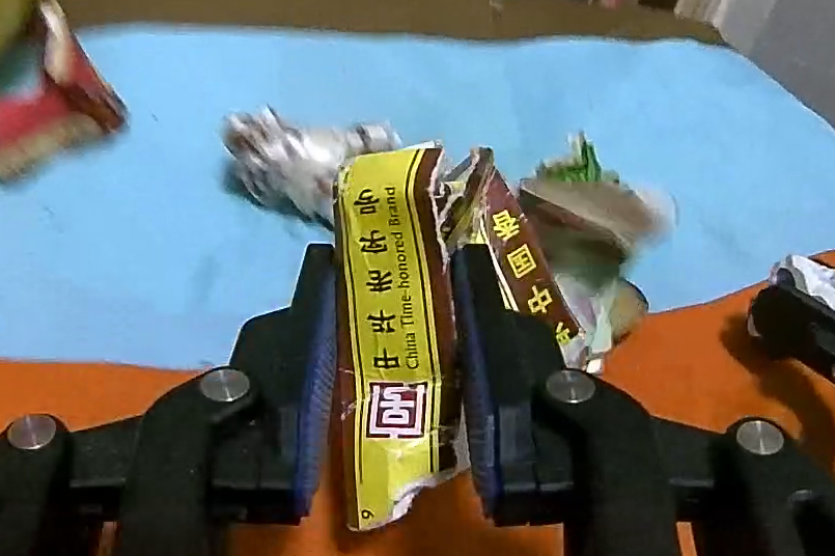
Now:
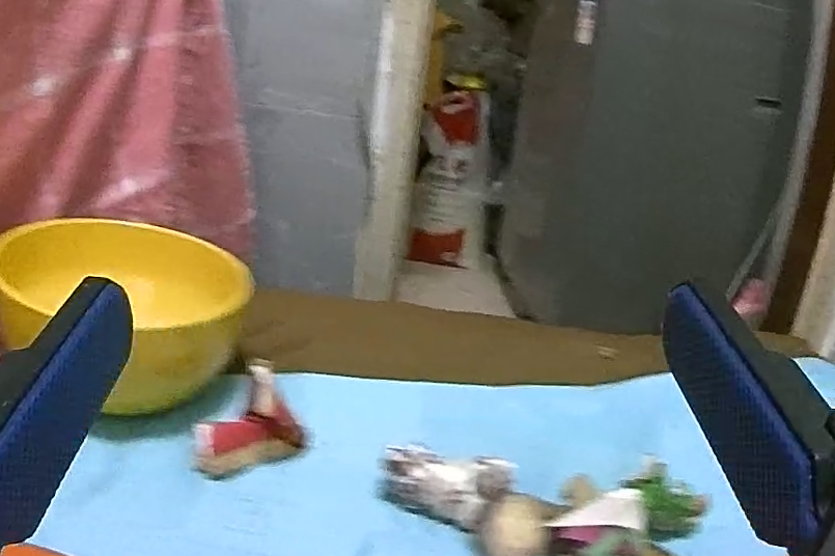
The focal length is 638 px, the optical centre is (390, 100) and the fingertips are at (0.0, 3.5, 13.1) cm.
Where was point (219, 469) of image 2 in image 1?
[9, 166]
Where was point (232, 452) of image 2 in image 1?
[24, 139]
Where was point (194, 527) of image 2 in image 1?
out of view
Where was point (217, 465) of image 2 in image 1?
[5, 160]
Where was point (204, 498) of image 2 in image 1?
out of view
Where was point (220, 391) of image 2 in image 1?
[14, 64]
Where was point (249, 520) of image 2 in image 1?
[53, 240]
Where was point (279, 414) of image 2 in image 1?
[81, 78]
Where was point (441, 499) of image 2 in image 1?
[305, 187]
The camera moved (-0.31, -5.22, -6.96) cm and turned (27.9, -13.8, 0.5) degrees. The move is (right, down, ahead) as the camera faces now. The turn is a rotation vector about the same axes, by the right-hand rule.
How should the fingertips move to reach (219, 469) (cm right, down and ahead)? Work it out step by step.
In image 1: (9, 166)
Lens distortion: too large to triangulate
Estimated depth ≈ 23.4 cm
Right of the camera ≈ -7.3 cm
Down from the camera ≈ 15.8 cm
From the fingertips = (right, down, depth) − fingertips = (-7.3, 15.8, 23.4) − (0.0, 3.5, 13.1) = (-7.3, 12.3, 10.3) cm
Between the fingers? no
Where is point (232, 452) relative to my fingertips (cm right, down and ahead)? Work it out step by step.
In image 1: (24, 139)
Lens distortion: too large to triangulate
Estimated depth ≈ 24.0 cm
Right of the camera ≈ -6.8 cm
Down from the camera ≈ 15.2 cm
From the fingertips = (right, down, depth) − fingertips = (-6.8, 15.2, 24.0) − (0.0, 3.5, 13.1) = (-6.8, 11.7, 10.9) cm
Between the fingers? no
